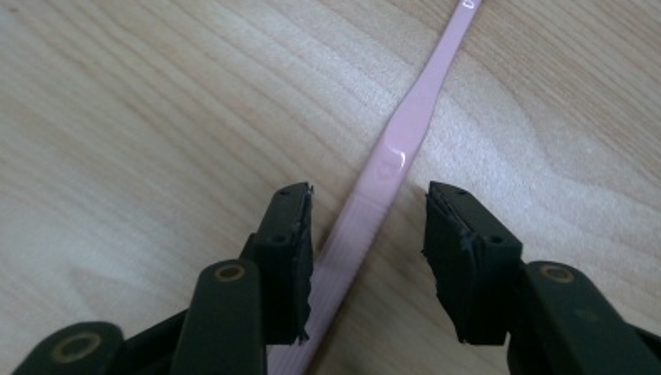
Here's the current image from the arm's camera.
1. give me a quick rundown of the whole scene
A black two-finger gripper is open over a pale wood-grain surface. A slim pink plastic item that looks like a toothbrush handle runs diagonally between the fingers and out of the top of the frame. Nothing else is lying on the surface in view.
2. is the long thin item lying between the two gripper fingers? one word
Yes
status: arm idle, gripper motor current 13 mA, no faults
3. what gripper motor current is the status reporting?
The gripper motor current is 13 mA.
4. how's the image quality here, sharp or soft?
A bit soft and grainy
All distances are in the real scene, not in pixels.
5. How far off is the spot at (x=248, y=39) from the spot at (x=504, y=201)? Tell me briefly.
~97 millimeters
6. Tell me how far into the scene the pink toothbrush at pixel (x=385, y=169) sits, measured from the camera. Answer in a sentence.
Its depth is about 116 millimeters.
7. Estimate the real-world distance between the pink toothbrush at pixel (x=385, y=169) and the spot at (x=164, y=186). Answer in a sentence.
My estimate is 73 millimeters.
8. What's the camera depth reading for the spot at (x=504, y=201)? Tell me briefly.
113 millimeters or so.
